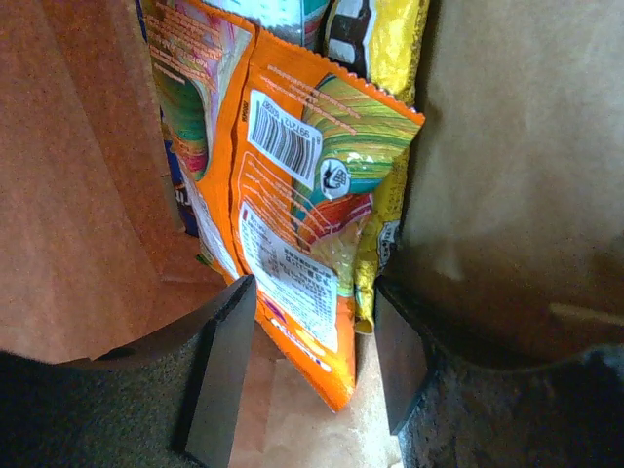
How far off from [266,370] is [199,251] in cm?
12.1

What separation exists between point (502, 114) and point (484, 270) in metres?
0.04

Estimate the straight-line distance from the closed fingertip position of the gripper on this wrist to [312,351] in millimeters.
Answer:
43

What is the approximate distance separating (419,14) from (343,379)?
0.15 metres

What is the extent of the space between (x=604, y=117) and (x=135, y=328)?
0.939ft

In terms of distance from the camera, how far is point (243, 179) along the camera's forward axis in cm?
14.8

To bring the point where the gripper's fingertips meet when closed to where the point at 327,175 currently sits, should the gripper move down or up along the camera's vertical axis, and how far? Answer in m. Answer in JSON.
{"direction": "up", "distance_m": 0.037}

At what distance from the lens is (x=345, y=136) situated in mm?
104

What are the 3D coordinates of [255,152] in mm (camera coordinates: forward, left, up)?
(135, 21, 30)

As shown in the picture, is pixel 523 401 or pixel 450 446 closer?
pixel 523 401

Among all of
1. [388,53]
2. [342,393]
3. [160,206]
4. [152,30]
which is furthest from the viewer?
[160,206]

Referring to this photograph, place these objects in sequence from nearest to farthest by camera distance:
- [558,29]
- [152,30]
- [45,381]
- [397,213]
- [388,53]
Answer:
[45,381] → [558,29] → [388,53] → [397,213] → [152,30]

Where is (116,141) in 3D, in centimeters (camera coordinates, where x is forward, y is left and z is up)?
(24.1, 12.7, 6.2)

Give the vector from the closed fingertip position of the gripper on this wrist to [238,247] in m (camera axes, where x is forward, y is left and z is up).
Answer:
(0.027, 0.035, 0.015)

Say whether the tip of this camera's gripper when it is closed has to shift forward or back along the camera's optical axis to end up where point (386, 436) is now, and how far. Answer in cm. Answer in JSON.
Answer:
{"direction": "forward", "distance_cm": 2.3}

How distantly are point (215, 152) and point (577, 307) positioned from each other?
13.3 centimetres

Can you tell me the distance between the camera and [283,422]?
0.24 meters

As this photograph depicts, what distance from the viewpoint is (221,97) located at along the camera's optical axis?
13.6cm

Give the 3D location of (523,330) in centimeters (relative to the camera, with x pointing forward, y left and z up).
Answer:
(8.2, -4.5, -2.0)

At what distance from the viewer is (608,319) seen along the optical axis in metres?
0.06

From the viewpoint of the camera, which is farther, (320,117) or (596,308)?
(320,117)

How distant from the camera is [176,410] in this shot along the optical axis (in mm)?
68

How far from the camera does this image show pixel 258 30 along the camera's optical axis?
10.7 centimetres

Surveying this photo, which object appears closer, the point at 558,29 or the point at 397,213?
the point at 558,29

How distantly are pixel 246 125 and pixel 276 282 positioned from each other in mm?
65

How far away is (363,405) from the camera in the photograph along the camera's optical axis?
200 millimetres

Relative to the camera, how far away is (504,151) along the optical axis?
0.08 meters
